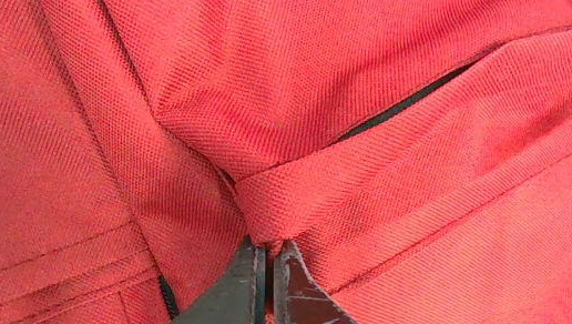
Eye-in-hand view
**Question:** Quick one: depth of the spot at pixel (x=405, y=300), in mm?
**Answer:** 162 millimeters

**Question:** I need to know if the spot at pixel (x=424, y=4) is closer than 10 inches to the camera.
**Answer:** Yes

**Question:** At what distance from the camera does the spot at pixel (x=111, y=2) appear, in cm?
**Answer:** 13.4 centimeters

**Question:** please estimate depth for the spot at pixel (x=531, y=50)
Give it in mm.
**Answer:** 180 millimeters

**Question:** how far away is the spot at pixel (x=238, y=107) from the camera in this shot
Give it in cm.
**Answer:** 14.8 centimeters

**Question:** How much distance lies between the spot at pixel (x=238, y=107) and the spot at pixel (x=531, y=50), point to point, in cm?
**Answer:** 11.2 centimeters

